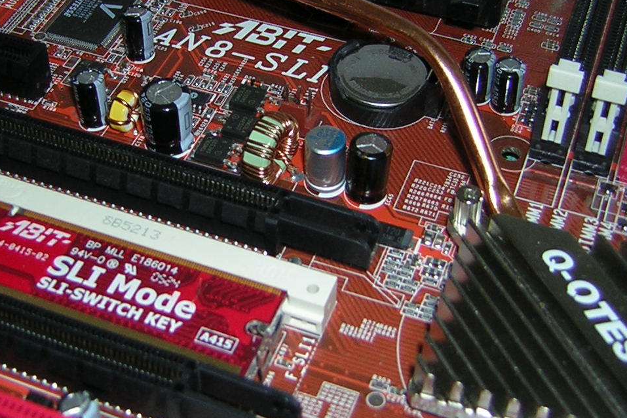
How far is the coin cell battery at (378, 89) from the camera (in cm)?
24.0
